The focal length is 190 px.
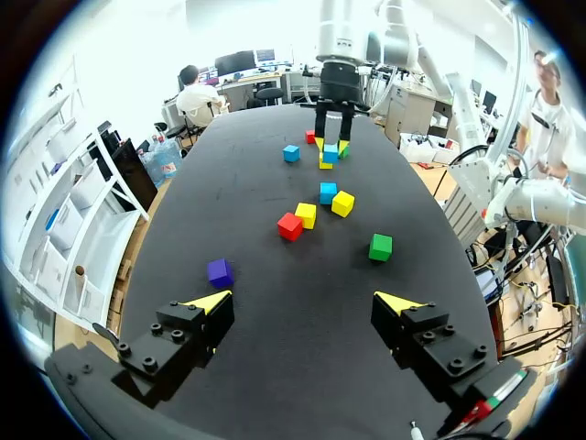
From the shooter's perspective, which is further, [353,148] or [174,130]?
[174,130]

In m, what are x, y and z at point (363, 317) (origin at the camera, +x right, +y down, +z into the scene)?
(0.084, 0.128, 0.235)

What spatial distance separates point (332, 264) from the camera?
11.45 inches

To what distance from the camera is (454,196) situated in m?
0.562

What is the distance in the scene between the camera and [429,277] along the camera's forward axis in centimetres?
26.1

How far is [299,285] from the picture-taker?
27.1 centimetres

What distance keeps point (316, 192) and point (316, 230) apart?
0.316 feet

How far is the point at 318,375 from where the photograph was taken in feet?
0.616

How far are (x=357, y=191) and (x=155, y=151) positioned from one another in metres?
2.154

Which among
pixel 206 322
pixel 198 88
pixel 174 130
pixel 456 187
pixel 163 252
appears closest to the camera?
pixel 206 322

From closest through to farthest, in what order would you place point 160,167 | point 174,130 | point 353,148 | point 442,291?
1. point 442,291
2. point 353,148
3. point 160,167
4. point 174,130

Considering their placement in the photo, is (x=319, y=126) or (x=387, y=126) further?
(x=387, y=126)

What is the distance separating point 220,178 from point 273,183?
146 mm

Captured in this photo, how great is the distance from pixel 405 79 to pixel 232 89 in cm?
241.6

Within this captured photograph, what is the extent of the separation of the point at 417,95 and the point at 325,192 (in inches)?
80.12

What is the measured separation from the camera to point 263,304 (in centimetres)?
25.3

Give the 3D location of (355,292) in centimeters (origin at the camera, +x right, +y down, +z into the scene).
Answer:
(7.8, 9.9, 25.9)

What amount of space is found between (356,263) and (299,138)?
42.6 cm

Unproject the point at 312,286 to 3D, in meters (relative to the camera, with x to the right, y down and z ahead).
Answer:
(0.016, 0.090, 0.269)

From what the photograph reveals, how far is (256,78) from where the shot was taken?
185.8cm

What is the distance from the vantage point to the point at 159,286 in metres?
0.264

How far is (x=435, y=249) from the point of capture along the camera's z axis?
0.961 feet

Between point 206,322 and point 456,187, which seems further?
point 456,187
